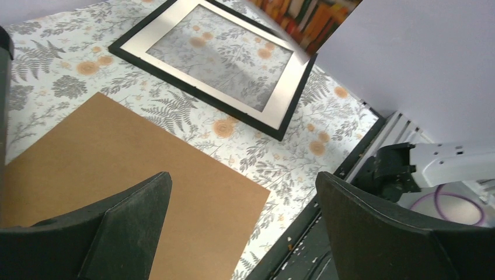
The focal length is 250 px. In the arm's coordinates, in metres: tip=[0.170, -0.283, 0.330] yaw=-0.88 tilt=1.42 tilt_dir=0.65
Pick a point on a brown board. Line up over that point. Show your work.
Brown board: at (105, 149)
Spot straight below the gripper: (194, 249)
Offset right in the image ~ -0.178 m
Offset up in the image ~ 0.163 m
Image right, in the arm's axes = (cos(yaw), sin(yaw)) = (cos(-0.88), sin(-0.88)) = (0.637, -0.771)
Image up, in the arm's axes = (-sin(yaw), cos(yaw)) = (0.771, 0.637)
Move = offset right * image right + offset up * image up = -0.178 * (0.637, -0.771) + 0.163 * (0.771, 0.637) = (0.012, 0.241) m
Goal = tip + move = (0.170, -0.283) + (0.012, 0.241) = (0.182, -0.042) m
Distance to move = sqrt(0.012**2 + 0.241**2) = 0.241 m
Lined up already (within 0.02 m)? 0.241 >= 0.02, so no
